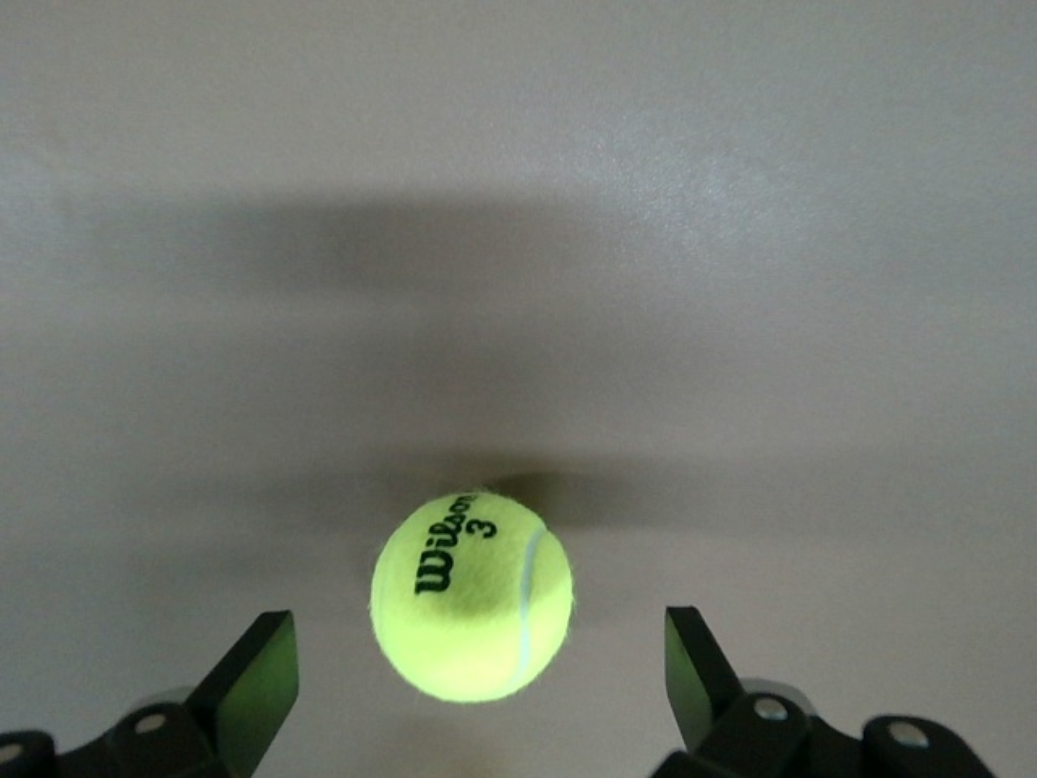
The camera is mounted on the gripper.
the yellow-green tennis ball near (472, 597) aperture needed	0.067 m
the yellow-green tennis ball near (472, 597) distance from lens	0.187 m
